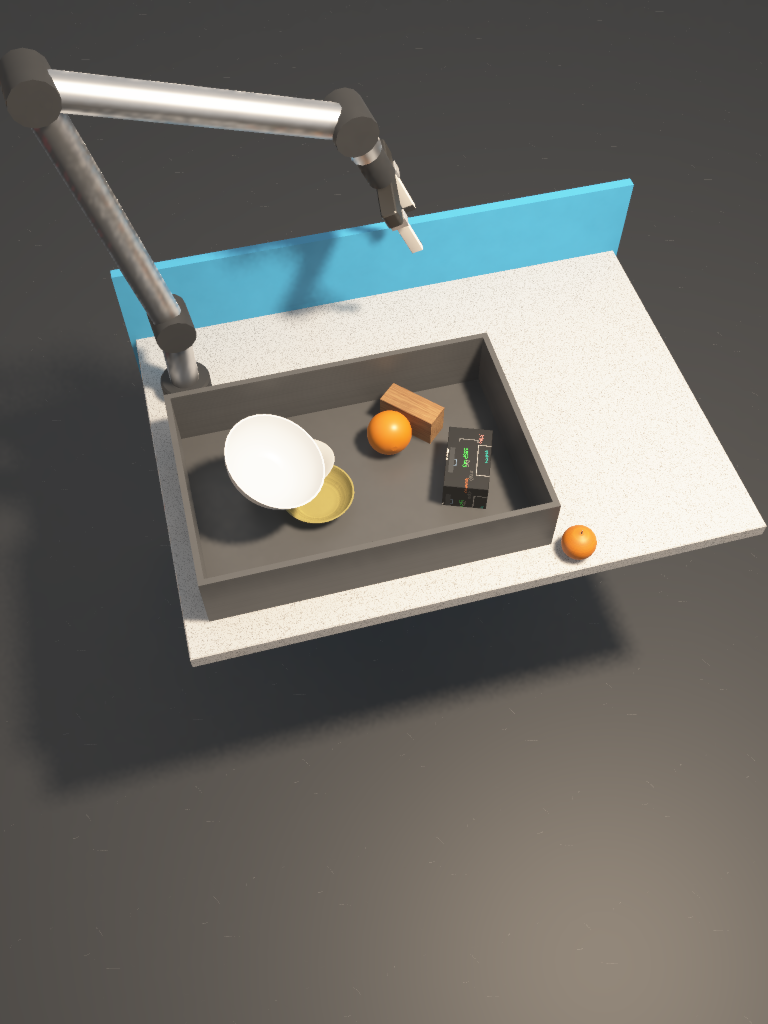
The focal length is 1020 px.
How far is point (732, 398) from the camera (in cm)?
285.4
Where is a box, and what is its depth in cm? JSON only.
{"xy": [467, 467], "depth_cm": 178.2}
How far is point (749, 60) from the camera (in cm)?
374.6
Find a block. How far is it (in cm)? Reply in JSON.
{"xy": [415, 411], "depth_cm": 185.2}
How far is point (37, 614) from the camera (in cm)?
247.9
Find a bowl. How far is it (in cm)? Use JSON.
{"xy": [274, 462], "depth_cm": 175.0}
